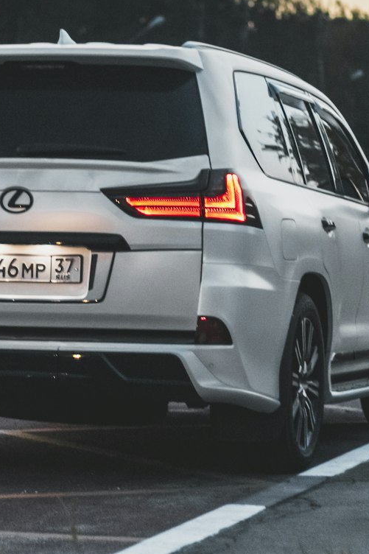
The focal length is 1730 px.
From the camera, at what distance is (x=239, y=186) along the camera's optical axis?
280 inches

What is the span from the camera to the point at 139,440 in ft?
29.9

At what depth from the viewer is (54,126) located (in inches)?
286

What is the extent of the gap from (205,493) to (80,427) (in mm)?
2684

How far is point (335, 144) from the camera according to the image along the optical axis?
9209 millimetres

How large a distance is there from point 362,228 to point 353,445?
3.65ft

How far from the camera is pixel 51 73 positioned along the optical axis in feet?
24.2

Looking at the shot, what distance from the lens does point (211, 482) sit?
7.47m

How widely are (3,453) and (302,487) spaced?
6.25 ft

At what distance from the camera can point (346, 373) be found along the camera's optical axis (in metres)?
8.70

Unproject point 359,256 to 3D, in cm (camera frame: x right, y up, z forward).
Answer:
(89, 10, 884)

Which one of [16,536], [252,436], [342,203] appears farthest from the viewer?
[342,203]

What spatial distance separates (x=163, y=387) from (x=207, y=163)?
0.94m

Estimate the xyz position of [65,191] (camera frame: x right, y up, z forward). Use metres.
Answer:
(-0.48, 0.35, 7.03)

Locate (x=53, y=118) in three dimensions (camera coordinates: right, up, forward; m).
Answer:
(-0.55, 0.67, 7.29)

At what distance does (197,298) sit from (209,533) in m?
1.23

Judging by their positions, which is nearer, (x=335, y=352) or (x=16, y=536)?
(x=16, y=536)

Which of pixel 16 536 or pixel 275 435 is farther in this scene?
pixel 275 435

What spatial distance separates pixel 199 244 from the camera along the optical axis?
699cm

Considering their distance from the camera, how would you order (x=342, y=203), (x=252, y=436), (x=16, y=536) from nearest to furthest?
1. (x=16, y=536)
2. (x=252, y=436)
3. (x=342, y=203)

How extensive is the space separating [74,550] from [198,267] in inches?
61.7

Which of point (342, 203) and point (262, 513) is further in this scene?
point (342, 203)

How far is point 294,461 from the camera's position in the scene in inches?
302
